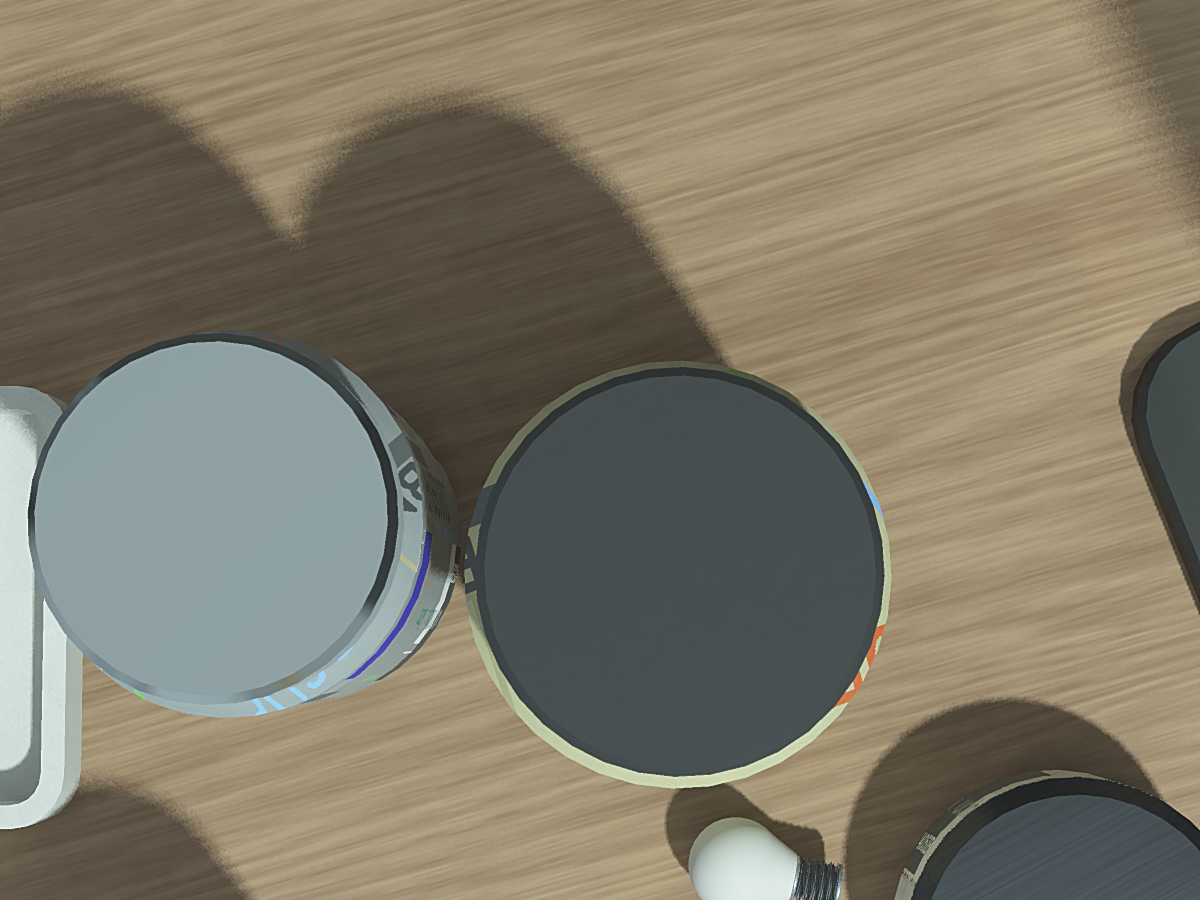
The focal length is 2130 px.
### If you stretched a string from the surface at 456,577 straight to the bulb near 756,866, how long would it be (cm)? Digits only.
10.6

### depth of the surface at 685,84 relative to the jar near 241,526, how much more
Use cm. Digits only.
13.9

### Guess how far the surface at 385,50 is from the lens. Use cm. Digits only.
57.2

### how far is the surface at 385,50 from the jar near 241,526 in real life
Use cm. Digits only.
18.8

